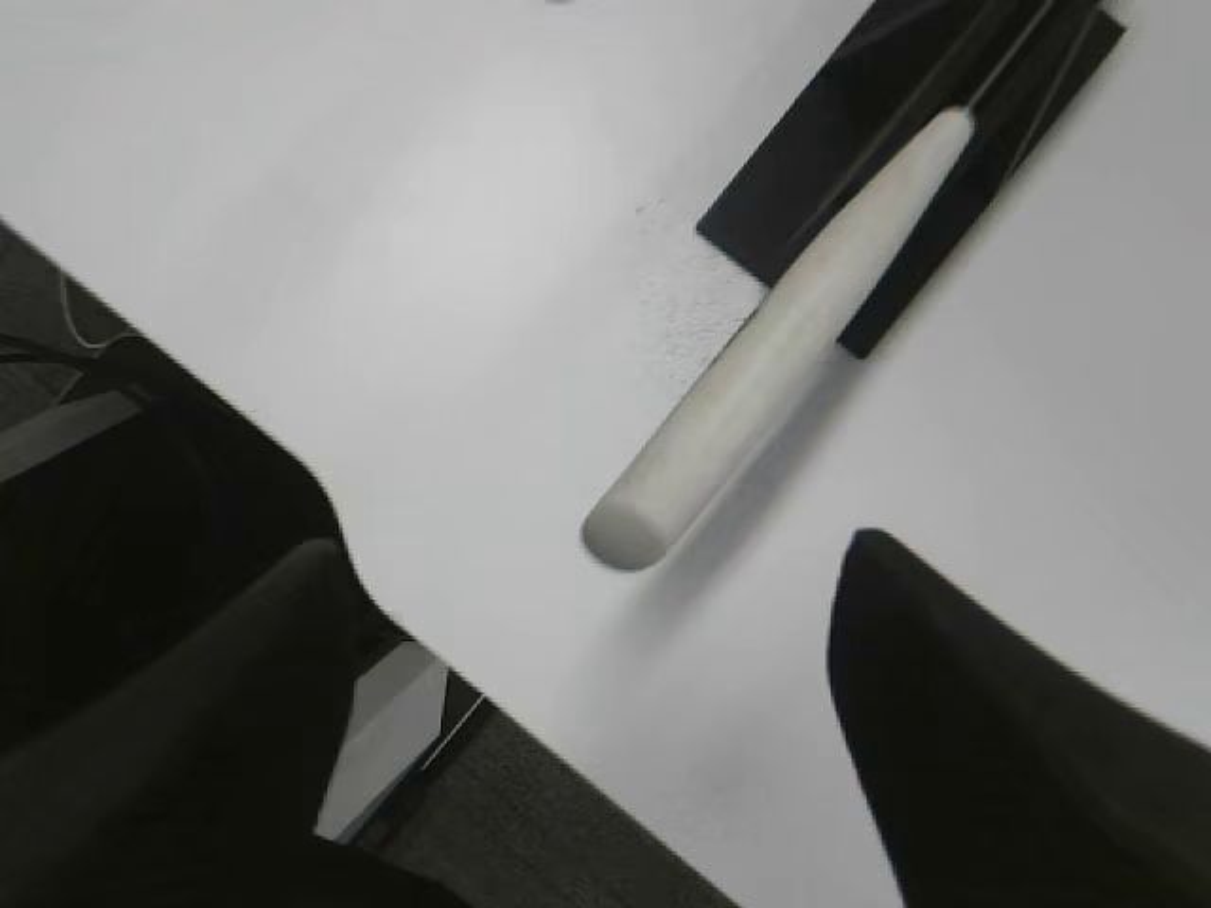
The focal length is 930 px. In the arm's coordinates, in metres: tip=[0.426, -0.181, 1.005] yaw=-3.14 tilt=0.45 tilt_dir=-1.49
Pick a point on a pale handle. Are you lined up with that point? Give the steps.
Pale handle: pixel (750, 386)
Spot straight below the gripper: (608, 545)
Offset right in the picture: about 0.030 m
Offset up in the picture: about 0.033 m
Picture right, in the arm's axes = (cos(yaw), sin(yaw)) = (cos(-3.14), sin(-3.14)) = (-1.000, -0.002)
Picture up, in the arm's axes = (-sin(yaw), cos(yaw)) = (0.002, -1.000)
Move = offset right * picture right + offset up * picture up = 0.030 * (-1.000, -0.002) + 0.033 * (0.002, -1.000) = (-0.030, -0.033) m
Target = tip + move = (0.426, -0.181) + (-0.030, -0.033) = (0.396, -0.214) m
Length of the move = sqrt((-0.030)^2 + (-0.033)^2) = 0.045 m
Lined up (within 0.02 m)? 0.045 >= 0.02, so no
